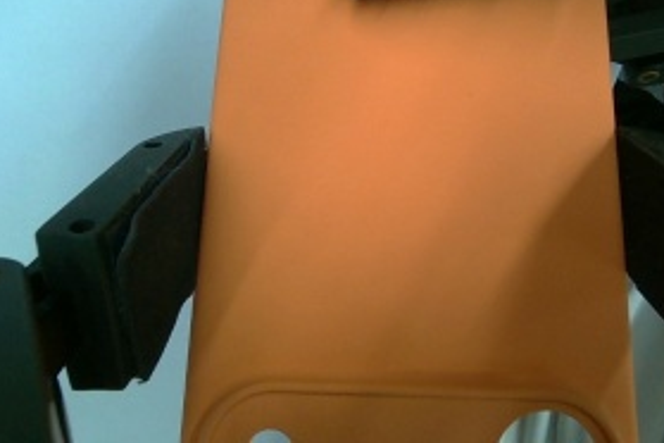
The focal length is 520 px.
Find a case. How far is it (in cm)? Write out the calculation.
Location: (408, 110)
Opposite edges: (210, 157), (615, 157)
Size in the image = 615 - 210 = 405 px
Real size ≈ 6.8 cm
Distance from the camera = focal length × real size / size in the image = 520 × 6.8 / 405 = 8.7 cm
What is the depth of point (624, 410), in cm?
8.0
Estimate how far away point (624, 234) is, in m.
0.09
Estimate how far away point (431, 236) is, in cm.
8.4
